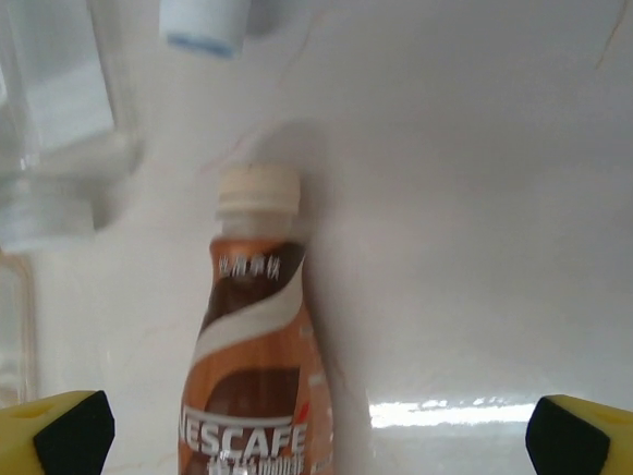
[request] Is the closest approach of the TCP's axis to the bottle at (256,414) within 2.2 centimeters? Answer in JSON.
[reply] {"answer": false}
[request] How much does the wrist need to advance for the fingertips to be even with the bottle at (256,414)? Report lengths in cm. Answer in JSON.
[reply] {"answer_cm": 3.5}
